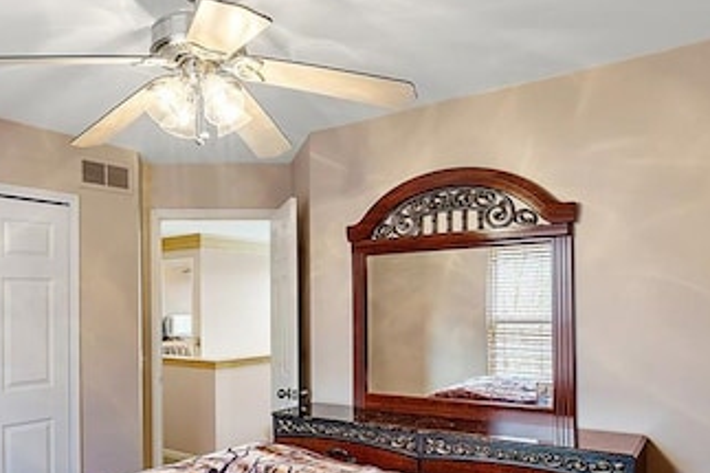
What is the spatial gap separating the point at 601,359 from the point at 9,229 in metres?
2.97

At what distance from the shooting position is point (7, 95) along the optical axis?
2788 millimetres

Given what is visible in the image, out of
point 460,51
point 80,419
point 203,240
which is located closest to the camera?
point 460,51

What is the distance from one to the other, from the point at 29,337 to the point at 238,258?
13.0 ft

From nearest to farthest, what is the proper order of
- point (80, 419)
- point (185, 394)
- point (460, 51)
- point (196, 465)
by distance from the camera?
point (196, 465), point (460, 51), point (80, 419), point (185, 394)

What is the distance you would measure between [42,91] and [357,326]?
200 cm

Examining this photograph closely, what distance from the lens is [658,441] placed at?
2683mm

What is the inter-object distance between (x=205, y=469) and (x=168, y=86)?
1.23m

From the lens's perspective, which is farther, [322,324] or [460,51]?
[322,324]

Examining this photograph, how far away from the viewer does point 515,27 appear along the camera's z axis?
2525 mm

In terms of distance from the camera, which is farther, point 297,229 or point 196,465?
point 297,229

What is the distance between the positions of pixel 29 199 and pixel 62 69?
95 centimetres

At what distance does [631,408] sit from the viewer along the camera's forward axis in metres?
2.75

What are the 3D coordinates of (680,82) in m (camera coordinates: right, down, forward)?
(1.27, -0.59, 2.80)

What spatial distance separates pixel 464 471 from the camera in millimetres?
2596

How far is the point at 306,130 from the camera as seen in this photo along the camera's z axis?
3.66 meters

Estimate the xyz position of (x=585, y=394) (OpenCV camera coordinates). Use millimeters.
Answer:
(998, 720, 2848)

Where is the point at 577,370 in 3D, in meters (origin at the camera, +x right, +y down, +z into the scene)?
(0.96, 0.62, 2.87)

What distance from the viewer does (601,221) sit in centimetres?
290

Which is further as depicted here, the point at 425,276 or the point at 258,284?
the point at 258,284

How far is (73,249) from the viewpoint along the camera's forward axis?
10.9ft

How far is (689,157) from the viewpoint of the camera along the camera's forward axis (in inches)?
108

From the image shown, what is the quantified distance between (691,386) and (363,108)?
1.96 metres
